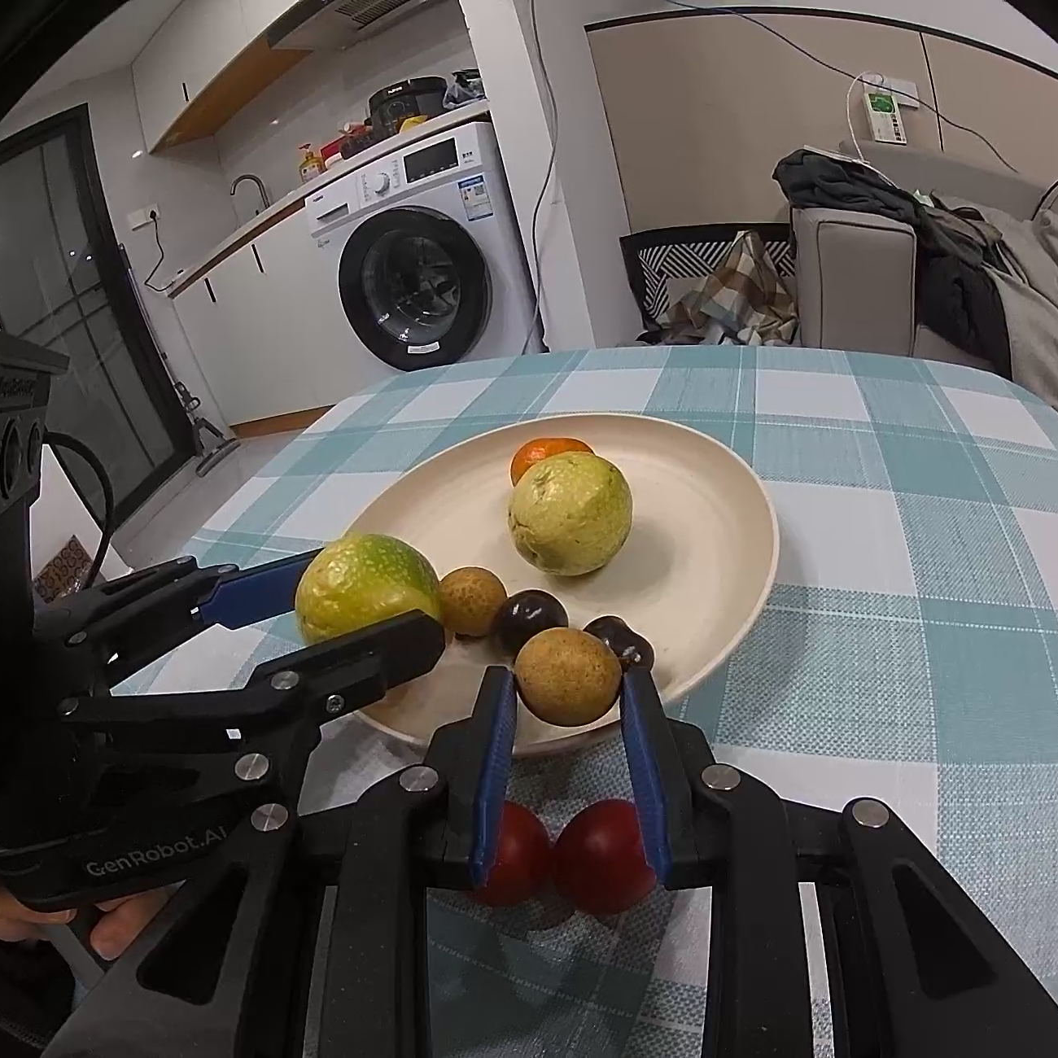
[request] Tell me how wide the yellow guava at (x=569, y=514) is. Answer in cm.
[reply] 4.6 centimeters.
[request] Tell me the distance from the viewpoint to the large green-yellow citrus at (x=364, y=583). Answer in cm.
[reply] 13.9 centimeters.
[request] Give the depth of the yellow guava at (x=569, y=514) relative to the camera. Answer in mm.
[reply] 176 millimeters.
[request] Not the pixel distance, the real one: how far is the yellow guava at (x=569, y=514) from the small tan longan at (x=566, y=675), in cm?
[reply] 7.6 centimeters.
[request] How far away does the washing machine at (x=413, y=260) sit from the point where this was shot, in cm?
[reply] 125.7 centimeters.
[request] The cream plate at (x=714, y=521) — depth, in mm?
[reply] 210 millimeters.
